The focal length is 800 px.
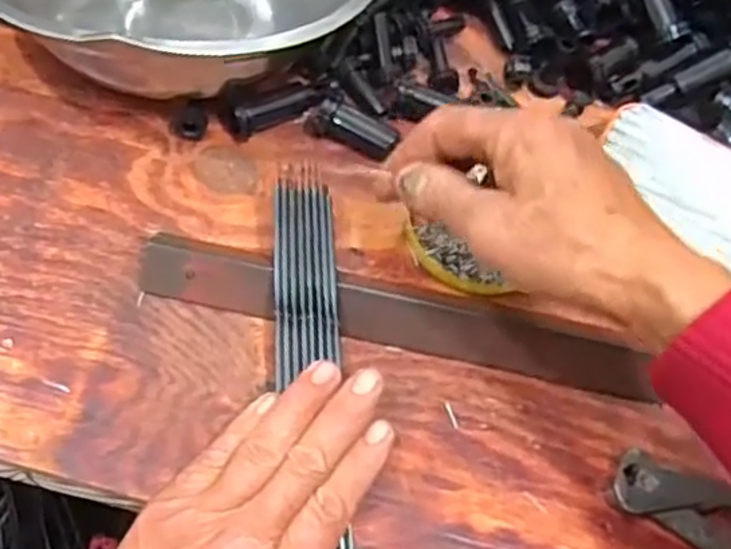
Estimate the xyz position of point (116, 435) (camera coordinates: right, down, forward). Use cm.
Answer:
(-11.6, 7.5, 36.2)

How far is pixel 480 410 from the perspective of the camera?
1.310 ft

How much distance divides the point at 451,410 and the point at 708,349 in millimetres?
137

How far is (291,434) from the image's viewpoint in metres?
0.35

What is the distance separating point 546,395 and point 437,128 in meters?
0.15

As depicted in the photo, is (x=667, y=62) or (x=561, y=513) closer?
(x=561, y=513)

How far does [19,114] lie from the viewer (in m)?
0.43

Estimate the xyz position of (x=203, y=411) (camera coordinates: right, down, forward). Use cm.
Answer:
(-7.7, 6.5, 37.6)

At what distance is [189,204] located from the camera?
423mm

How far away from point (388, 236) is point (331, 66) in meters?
0.11

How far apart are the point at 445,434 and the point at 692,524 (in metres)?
0.12

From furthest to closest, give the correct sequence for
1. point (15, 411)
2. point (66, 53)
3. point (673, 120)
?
point (673, 120) > point (66, 53) > point (15, 411)

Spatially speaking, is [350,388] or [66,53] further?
[66,53]

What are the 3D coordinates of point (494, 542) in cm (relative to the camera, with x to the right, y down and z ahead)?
(5.8, 12.2, 37.3)

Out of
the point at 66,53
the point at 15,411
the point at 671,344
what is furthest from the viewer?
the point at 66,53

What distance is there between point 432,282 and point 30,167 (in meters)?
0.23

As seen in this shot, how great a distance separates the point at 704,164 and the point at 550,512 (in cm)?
21.4

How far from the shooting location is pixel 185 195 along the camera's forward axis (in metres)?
0.43

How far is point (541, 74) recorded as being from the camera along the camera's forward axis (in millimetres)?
492

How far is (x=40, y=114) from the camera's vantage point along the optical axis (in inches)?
17.07

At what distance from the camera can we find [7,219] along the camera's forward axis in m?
0.40

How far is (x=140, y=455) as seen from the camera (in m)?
0.36

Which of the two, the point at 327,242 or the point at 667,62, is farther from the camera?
the point at 667,62
